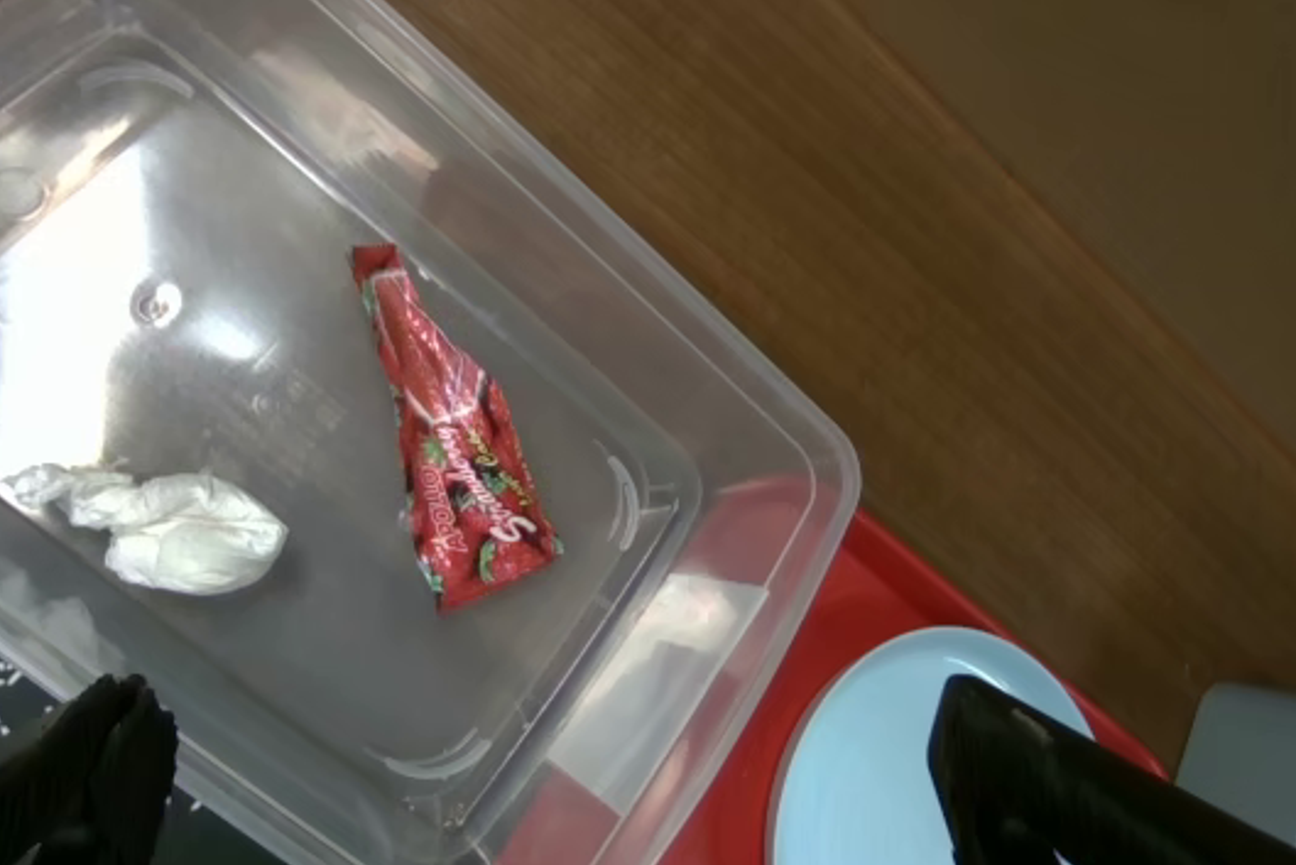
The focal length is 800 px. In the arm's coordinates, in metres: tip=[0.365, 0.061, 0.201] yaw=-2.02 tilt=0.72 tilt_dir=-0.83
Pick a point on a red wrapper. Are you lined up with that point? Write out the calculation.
Red wrapper: at (483, 530)
Going straight down, the gripper lands at: (370, 639)
Error right in the image ≈ 0.038 m
Error up in the image ≈ 0.039 m
Image right, in the arm's axes = (cos(yaw), sin(yaw)) = (cos(-2.02), sin(-2.02)) = (-0.434, -0.901)
Image up, in the arm's axes = (-sin(yaw), cos(yaw)) = (0.901, -0.434)
Move = error right × image right + error up × image up = 0.038 × (-0.434, -0.901) + 0.039 × (0.901, -0.434) = (0.019, -0.051) m
Goal = tip + move = (0.365, 0.061) + (0.019, -0.051) = (0.384, 0.010) m
Distance to move = √(0.019² + (-0.051)²) = 0.054 m
Lined up (within 0.02 m)? 0.054 ≥ 0.02, so no
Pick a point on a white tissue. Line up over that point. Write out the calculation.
White tissue: at (194, 532)
Going straight down, the gripper lands at: (370, 639)
Error right in the image ≈ -0.059 m
Error up in the image ≈ 0.033 m
Image right, in the arm's axes = (cos(yaw), sin(yaw)) = (cos(-2.02), sin(-2.02)) = (-0.434, -0.901)
Image up, in the arm's axes = (-sin(yaw), cos(yaw)) = (0.901, -0.434)
Move = error right × image right + error up × image up = -0.059 × (-0.434, -0.901) + 0.033 × (0.901, -0.434) = (0.055, 0.039) m
Goal = tip + move = (0.365, 0.061) + (0.055, 0.039) = (0.420, 0.100) m
Distance to move = √(0.055² + 0.039²) = 0.067 m
Lined up to begin with (within 0.02 m)? 0.067 ≥ 0.02, so no
